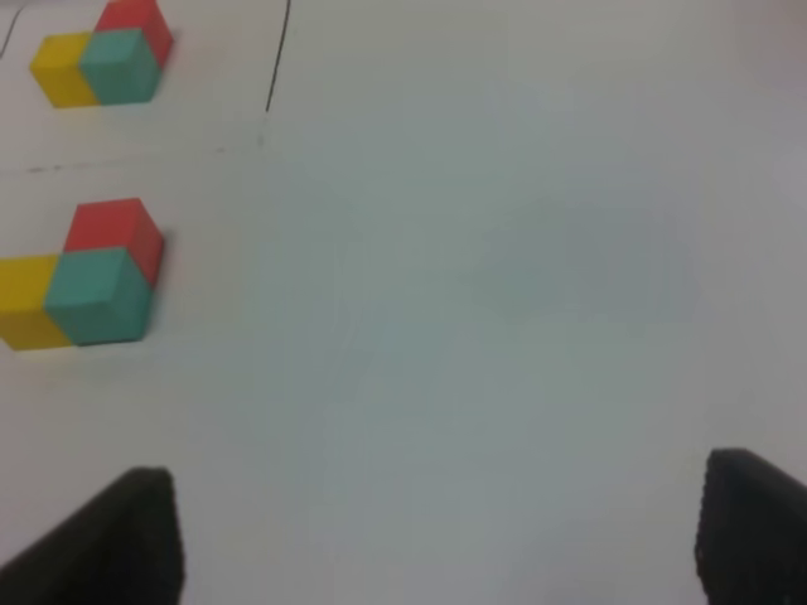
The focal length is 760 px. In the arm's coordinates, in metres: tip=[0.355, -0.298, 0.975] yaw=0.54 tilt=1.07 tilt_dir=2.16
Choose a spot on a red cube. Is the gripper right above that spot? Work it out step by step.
Red cube: at (119, 223)
Going straight down, the gripper lands: below the image
Offset right in the image ≈ -0.193 m
Offset up in the image ≈ 0.279 m
Image right, in the arm's axes = (cos(yaw), sin(yaw)) = (cos(0.54), sin(0.54)) = (0.858, 0.514)
Image up, in the arm's axes = (-sin(yaw), cos(yaw)) = (-0.514, 0.858)
Move = offset right * image right + offset up * image up = -0.193 * (0.858, 0.514) + 0.279 * (-0.514, 0.858) = (-0.309, 0.140) m
Target = tip + move = (0.355, -0.298) + (-0.309, 0.140) = (0.046, -0.158) m
Length of the move = sqrt((-0.309)^2 + 0.140^2) = 0.339 m
Lined up (within 0.02 m)? 0.339 >= 0.02, so no
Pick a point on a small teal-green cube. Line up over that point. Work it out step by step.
Small teal-green cube: at (98, 293)
Going straight down, the gripper lands: below the image
Offset right in the image ≈ -0.195 m
Offset up in the image ≈ 0.227 m
Image right, in the arm's axes = (cos(yaw), sin(yaw)) = (cos(0.54), sin(0.54)) = (0.858, 0.514)
Image up, in the arm's axes = (-sin(yaw), cos(yaw)) = (-0.514, 0.858)
Move = offset right * image right + offset up * image up = -0.195 * (0.858, 0.514) + 0.227 * (-0.514, 0.858) = (-0.284, 0.095) m
Target = tip + move = (0.355, -0.298) + (-0.284, 0.095) = (0.071, -0.203) m
Length of the move = sqrt((-0.284)^2 + 0.095^2) = 0.299 m
Lined up before moving (within 0.02 m)? 0.299 >= 0.02, so no
